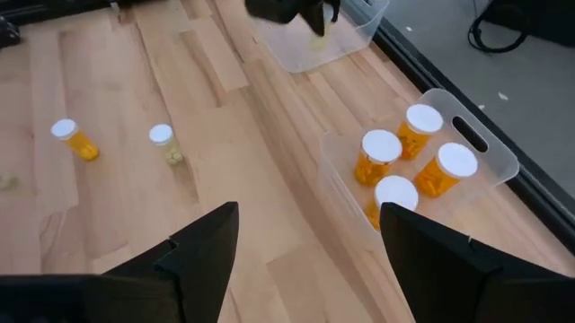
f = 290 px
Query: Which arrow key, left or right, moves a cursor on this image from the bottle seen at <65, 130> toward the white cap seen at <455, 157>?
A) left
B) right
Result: B
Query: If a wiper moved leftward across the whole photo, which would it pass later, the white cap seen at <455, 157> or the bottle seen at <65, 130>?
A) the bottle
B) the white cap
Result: A
